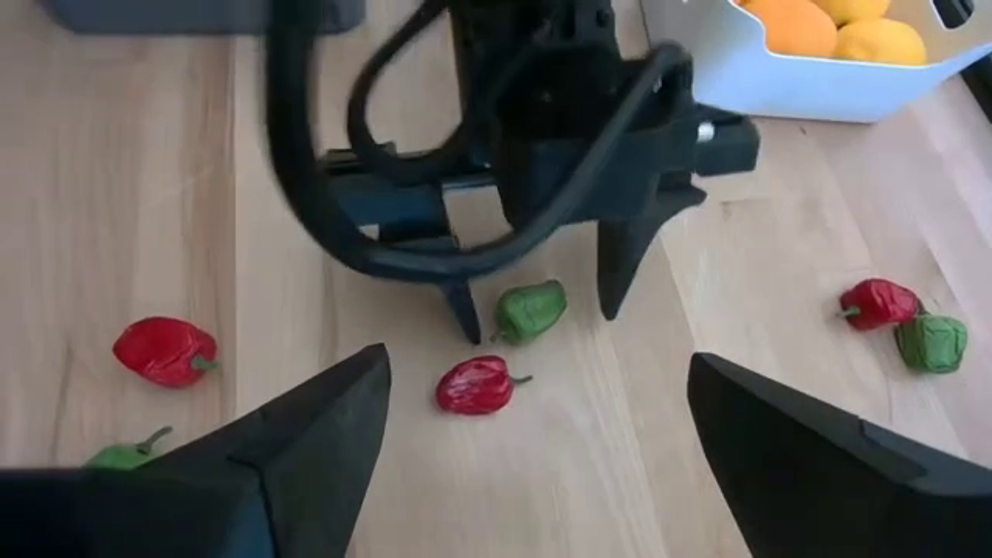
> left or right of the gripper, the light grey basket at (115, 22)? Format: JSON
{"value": "left"}
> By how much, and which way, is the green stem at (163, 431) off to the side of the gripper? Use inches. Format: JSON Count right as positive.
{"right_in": -6.2}
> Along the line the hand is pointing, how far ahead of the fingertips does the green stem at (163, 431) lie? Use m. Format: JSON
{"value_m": 0.086}
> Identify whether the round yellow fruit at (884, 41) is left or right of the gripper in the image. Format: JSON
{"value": "right"}
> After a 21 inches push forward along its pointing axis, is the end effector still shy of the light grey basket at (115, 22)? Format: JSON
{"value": false}
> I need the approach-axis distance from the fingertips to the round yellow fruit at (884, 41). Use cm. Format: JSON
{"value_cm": 25.5}
